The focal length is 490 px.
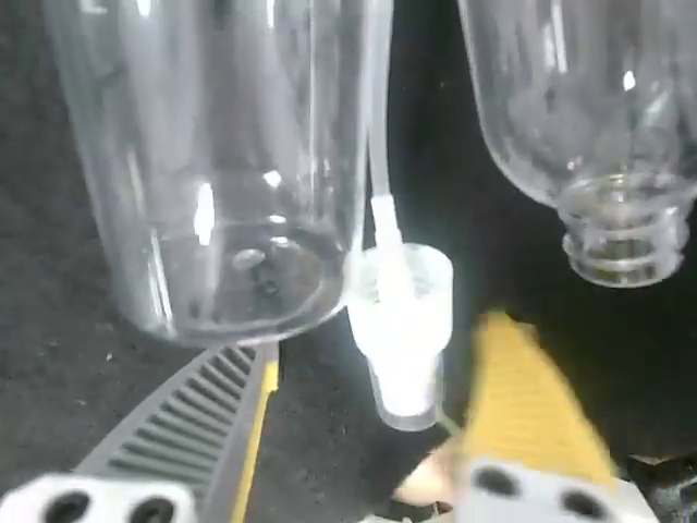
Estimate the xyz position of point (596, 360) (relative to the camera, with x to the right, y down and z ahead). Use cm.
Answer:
(6.9, 2.8, 13.2)

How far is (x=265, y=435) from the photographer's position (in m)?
0.143

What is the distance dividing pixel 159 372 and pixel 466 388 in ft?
0.272

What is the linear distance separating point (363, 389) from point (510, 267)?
0.051m

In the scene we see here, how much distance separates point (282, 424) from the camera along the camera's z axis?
14.1 centimetres

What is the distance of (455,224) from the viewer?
0.114 m

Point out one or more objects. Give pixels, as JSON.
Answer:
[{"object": "clear bottle", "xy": [219, 163]}]

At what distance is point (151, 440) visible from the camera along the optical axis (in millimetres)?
86

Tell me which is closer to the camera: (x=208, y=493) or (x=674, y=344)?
(x=208, y=493)

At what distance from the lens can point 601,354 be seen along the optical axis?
13.1cm

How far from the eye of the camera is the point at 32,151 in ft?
0.347

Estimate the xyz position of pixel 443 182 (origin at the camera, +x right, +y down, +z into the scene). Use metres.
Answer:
(0.024, -0.016, 0.110)

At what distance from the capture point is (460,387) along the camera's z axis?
0.445 feet

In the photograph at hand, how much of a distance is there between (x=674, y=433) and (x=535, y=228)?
0.085 m

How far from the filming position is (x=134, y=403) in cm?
13.7

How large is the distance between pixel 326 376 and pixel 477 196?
62 millimetres

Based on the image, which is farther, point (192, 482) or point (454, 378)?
point (454, 378)

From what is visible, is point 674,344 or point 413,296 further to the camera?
point 674,344
